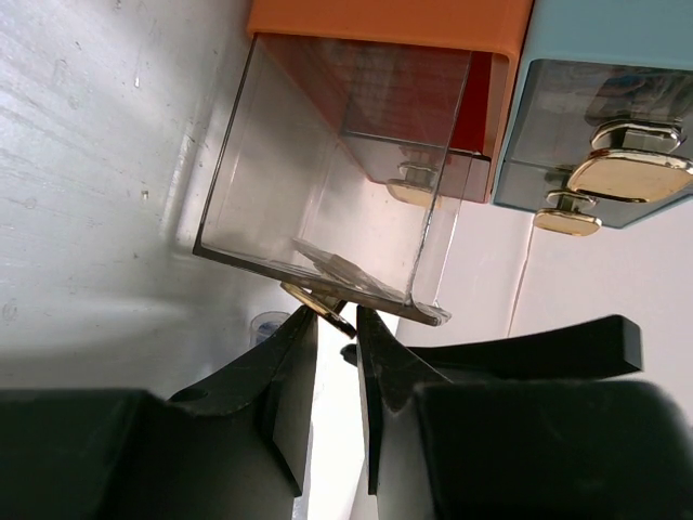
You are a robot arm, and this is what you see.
**Question:** point column 537, row 195 vs point column 89, row 217, which is further away
**Answer:** point column 537, row 195

**Question:** Tell me the distance from the camera to point column 69, row 224. Answer in cm. Round it. Digits only.
**Answer:** 8

**Question:** Measure how much further back point column 487, row 302 is relative to point column 536, row 75. Answer in cm. Round it. Digits only.
**Answer:** 45

**Question:** Please estimate how far point column 487, row 302 lies from point column 89, row 217. Answer in cm. Round it. Digits only.
**Answer:** 53

**Question:** Verify: point column 563, row 245 has smaller depth from the camera than point column 671, row 92.
**Answer:** no

